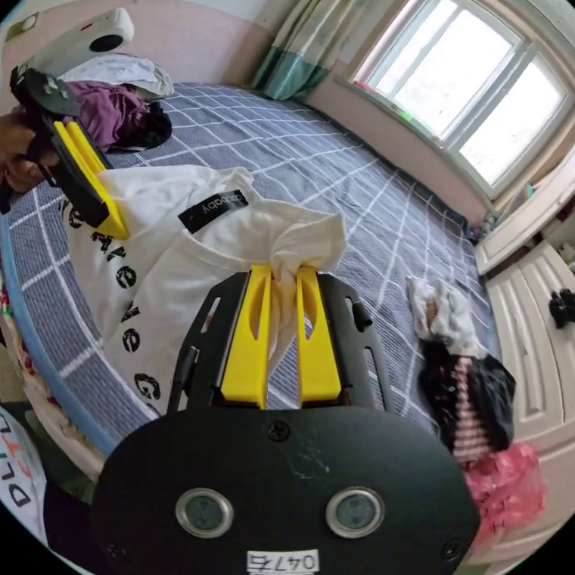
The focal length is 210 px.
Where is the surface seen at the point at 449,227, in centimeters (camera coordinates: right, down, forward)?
(120.9, -42.4, 125.8)

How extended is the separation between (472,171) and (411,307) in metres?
1.53

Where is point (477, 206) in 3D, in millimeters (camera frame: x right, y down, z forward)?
(1528, -619, 1207)

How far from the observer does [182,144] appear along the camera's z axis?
536mm

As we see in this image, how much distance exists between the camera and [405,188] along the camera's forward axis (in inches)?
50.21

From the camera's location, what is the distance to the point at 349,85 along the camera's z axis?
1121mm

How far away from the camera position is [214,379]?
0.07m

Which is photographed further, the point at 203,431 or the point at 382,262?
the point at 382,262

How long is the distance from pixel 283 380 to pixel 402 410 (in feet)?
1.02

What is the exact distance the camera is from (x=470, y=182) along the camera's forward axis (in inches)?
45.05

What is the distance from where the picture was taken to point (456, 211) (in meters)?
1.33

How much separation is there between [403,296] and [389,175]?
1.09 metres

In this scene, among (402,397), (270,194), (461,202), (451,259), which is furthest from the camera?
(461,202)

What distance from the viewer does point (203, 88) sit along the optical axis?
2.939 feet

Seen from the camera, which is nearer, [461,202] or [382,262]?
[382,262]

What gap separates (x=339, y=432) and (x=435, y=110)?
2.07m

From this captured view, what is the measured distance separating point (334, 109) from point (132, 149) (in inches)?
62.31

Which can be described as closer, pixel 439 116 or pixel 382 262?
pixel 382 262

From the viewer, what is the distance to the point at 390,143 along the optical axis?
1.28 metres

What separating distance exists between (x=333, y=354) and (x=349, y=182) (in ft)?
3.29

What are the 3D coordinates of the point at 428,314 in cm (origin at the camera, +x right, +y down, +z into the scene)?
(44.6, 9.3, 58.5)

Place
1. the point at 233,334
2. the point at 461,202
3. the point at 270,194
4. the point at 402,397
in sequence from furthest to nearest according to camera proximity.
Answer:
the point at 461,202, the point at 270,194, the point at 402,397, the point at 233,334

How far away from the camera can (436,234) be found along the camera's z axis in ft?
3.53
